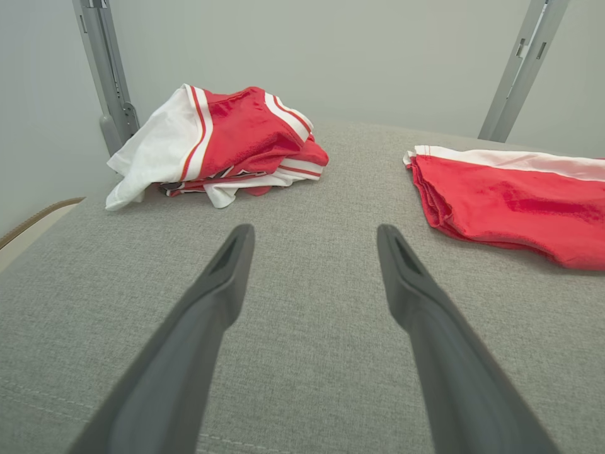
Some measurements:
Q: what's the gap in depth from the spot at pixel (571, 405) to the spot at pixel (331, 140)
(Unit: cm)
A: 23.9 cm
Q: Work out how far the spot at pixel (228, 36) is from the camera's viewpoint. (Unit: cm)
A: 73.1 cm
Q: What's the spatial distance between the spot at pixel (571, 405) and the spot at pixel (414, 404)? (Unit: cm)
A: 9.8 cm
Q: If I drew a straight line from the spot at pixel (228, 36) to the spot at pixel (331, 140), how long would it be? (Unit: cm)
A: 51.6 cm
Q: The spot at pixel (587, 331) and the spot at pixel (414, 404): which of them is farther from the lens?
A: the spot at pixel (587, 331)
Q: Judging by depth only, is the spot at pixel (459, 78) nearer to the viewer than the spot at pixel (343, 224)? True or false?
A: false
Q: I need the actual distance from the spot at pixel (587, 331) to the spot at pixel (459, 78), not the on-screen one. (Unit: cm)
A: 68.1 cm
